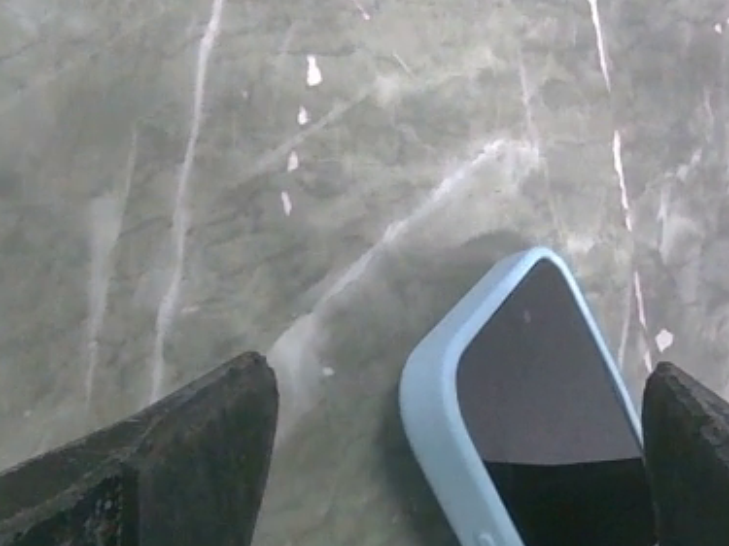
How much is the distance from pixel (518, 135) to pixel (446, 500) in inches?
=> 4 inches
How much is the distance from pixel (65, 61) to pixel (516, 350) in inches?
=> 4 inches
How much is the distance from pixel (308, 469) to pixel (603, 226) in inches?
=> 4 inches
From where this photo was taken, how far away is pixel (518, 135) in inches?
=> 9 inches
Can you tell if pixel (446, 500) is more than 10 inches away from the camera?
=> No
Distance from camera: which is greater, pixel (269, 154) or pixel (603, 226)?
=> Pixel (603, 226)
